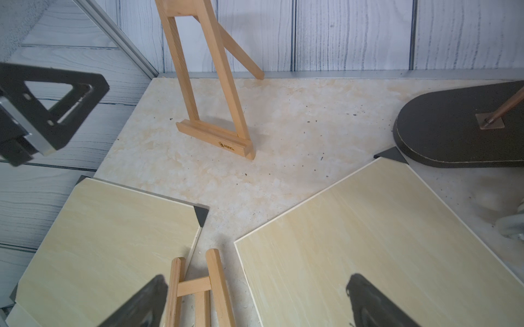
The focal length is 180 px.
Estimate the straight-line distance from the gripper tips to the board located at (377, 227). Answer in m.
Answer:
~0.238 m
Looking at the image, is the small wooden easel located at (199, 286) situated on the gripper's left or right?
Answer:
left
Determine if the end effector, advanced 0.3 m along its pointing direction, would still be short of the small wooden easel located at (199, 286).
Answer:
no
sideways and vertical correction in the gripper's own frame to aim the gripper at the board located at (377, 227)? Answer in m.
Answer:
0.167 m to the right and 0.094 m down
